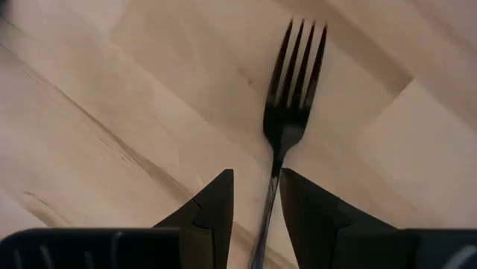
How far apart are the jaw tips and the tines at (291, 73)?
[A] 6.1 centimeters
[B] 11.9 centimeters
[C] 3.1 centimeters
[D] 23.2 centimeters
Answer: A
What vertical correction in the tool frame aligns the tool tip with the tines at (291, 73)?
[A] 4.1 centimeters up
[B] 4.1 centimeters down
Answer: A
